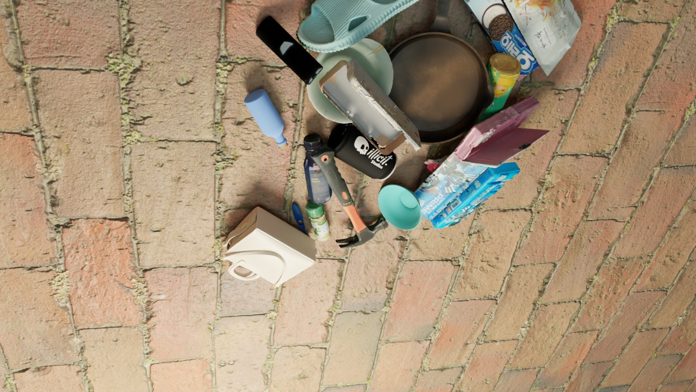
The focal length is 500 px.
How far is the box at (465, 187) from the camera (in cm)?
117.2
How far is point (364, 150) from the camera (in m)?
1.047
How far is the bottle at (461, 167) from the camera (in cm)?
117.8
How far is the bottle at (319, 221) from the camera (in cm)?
119.2
